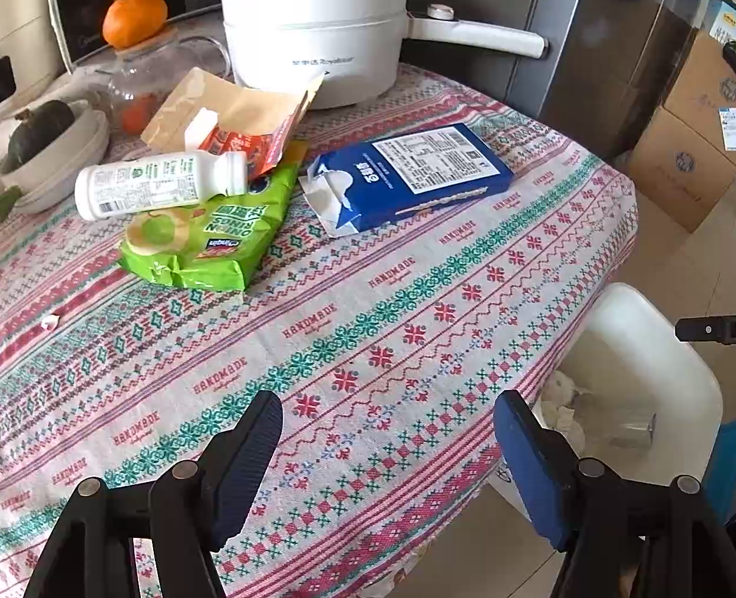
Compared with the green snack bag at pixel (205,240), is the torn brown-and-orange wrapper at pixel (236,116) farther from the camera? Reply YES or NO. YES
does the camera sit more than 20cm from pixel (351,34)
Reply YES or NO. YES
Give me the depth of the white bottle at pixel (159,184). approx. 25.3cm
